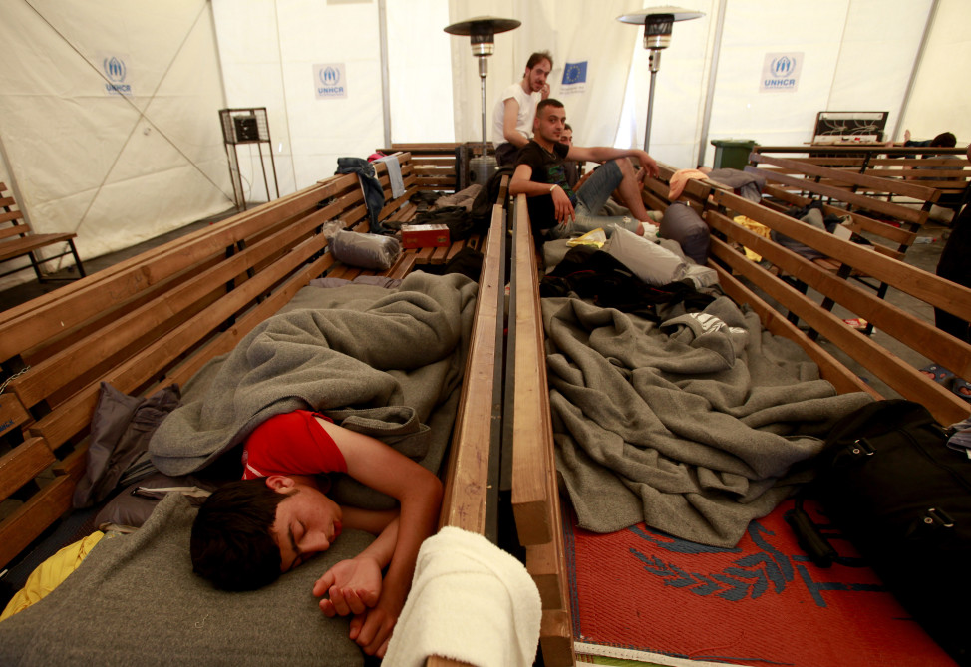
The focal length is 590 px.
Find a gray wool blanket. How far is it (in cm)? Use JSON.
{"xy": [680, 417], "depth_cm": 153.5}
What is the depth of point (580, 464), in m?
1.451
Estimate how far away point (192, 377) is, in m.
1.692
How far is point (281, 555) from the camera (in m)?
1.054
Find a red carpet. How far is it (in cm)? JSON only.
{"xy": [735, 603], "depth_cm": 118.2}
